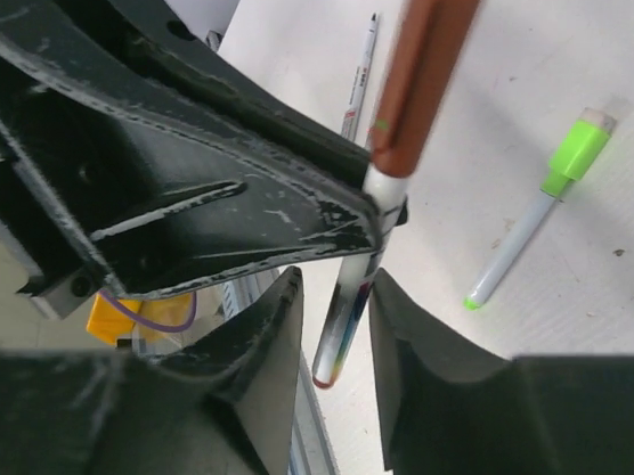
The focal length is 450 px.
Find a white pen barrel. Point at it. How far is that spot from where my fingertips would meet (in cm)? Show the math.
Where the fingertips would meet: at (336, 275), depth ≈ 14.9 cm
White pen barrel: at (527, 224), depth ≈ 21.6 cm
Forward = object depth - fingertip depth = 21.6 - 14.9 = 6.7 cm
Right of the fingertips ≈ 9.3 cm
Down from the fingertips ≈ -1.7 cm
Total distance = √(forward² + right² + down²) = √(6.7² + 9.3² + (-1.7)²) = 11.6 cm
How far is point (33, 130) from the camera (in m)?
0.109
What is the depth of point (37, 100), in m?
0.109
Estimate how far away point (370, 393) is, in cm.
29.2
